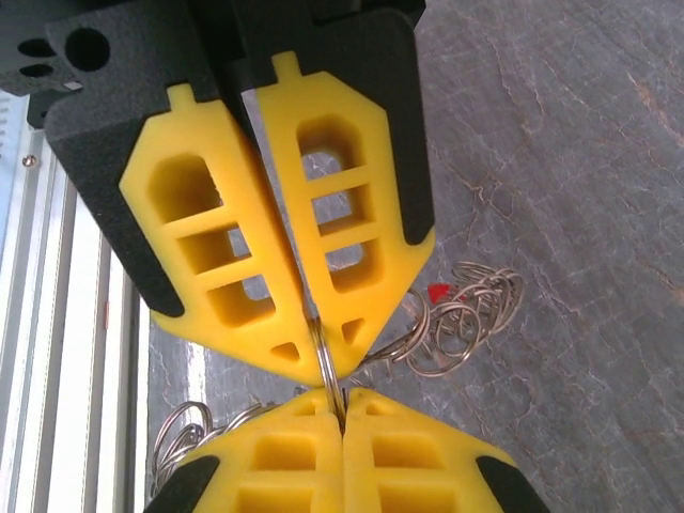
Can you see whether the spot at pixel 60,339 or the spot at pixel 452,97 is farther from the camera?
spot at pixel 452,97

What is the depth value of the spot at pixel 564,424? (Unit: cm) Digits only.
25.3

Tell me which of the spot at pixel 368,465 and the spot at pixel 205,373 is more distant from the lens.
spot at pixel 205,373

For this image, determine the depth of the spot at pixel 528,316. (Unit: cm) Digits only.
27.5

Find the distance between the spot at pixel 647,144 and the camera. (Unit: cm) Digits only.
31.5

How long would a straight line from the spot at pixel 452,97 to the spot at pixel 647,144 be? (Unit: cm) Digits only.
15.1

